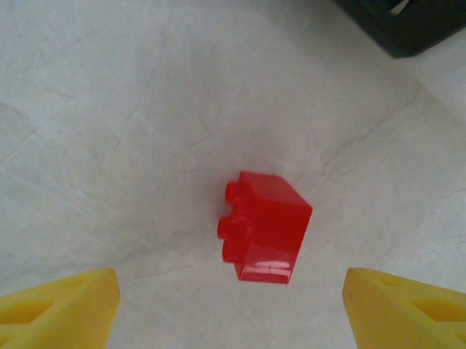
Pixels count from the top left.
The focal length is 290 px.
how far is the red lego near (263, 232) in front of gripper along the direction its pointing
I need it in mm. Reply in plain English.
The axial distance from the jaws to the red lego near (263, 232) is 9 mm.
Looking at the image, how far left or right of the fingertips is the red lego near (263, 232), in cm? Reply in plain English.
The off-center distance of the red lego near (263, 232) from the gripper centerline is 1.1 cm right.
